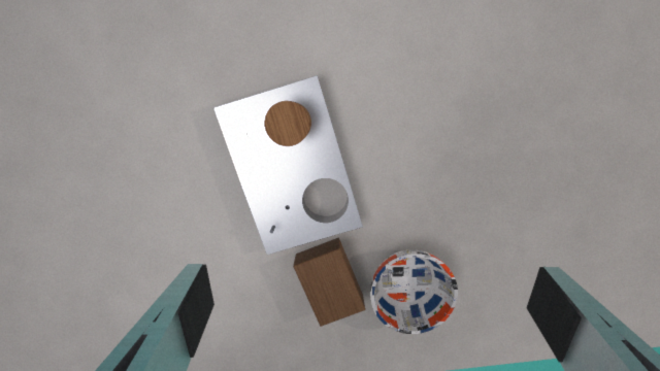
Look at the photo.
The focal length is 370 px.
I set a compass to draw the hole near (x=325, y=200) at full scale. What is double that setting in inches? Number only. 2
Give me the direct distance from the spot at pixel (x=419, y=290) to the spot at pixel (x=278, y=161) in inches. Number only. 10
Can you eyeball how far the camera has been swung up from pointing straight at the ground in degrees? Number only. 11
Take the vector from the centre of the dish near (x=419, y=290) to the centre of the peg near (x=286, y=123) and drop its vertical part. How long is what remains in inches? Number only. 10
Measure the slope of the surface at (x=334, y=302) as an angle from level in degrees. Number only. 0
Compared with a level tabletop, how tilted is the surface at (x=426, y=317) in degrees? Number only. 76
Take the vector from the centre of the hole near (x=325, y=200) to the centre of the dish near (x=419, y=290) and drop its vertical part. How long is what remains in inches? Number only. 6
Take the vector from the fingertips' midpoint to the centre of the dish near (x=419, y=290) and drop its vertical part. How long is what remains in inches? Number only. 7
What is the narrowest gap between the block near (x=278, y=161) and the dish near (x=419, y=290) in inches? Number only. 2
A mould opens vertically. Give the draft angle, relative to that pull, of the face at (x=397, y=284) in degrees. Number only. 90
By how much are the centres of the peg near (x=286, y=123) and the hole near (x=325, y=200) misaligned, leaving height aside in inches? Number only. 4
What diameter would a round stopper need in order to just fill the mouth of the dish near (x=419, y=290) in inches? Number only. 4
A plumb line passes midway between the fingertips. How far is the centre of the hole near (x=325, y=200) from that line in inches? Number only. 2
